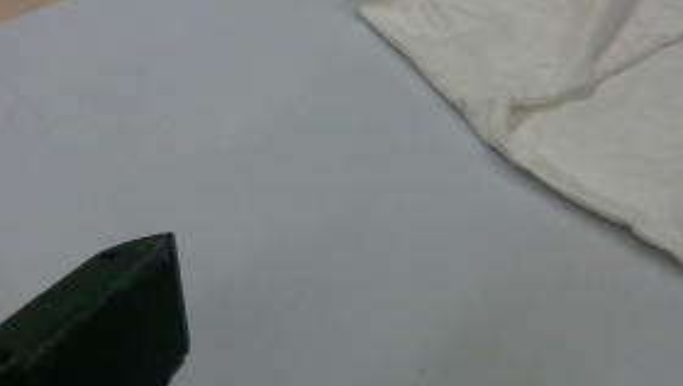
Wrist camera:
What is the distance between the shirt at (615,67) and pixel (110,284), measured point to point (inches)? Roughly is fine.
Answer: 12 in
how far away is the shirt at (615,67) from the camera in this shot
[inches] Roughly is fine.
Answer: 11 in
Is pixel (403,6) less than 28 in away from where the picture was taken? Yes or no?
Answer: yes
How far does pixel (54,69) lie from the point of view of this shot (inches)? Roughly is fine.
Answer: 13 in
Is pixel (242,133) nearer the camera than pixel (262,23), or is it the reverse?
Answer: pixel (242,133)
